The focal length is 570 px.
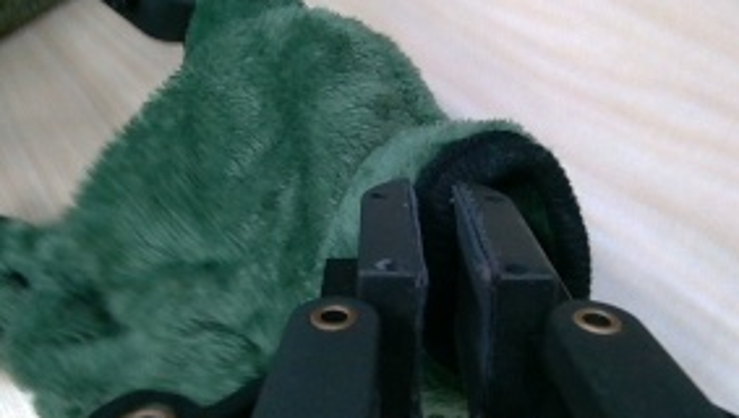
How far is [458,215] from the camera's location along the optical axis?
9.3 centimetres

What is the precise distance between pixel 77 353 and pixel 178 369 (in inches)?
1.44

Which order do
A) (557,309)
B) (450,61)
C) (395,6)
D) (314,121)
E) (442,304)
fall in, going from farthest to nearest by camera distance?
(395,6) → (450,61) → (314,121) → (442,304) → (557,309)

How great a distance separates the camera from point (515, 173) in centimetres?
10.2

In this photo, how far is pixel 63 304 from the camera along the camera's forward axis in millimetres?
186

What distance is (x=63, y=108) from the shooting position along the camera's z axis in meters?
0.287

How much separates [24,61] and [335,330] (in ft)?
1.067

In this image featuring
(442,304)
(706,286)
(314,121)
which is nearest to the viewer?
(442,304)

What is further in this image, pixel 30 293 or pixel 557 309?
pixel 30 293

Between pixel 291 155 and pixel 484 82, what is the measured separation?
0.116 metres

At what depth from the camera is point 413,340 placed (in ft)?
0.240

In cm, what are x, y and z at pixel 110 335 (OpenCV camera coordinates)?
(-8.3, 4.1, 18.5)

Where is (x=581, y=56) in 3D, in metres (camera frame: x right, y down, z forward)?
(0.093, -0.068, 0.247)

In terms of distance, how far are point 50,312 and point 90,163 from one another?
99 mm

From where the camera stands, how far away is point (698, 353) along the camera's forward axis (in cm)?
17.8

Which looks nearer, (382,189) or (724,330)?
(382,189)

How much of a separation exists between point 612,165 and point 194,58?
0.514ft

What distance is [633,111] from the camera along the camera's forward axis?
22.7cm

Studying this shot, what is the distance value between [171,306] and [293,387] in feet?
0.436

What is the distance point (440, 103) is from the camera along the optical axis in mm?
246

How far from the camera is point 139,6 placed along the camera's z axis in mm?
179

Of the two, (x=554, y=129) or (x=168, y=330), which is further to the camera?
(x=554, y=129)

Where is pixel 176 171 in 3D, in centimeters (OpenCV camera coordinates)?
(-6.2, -1.2, 18.2)
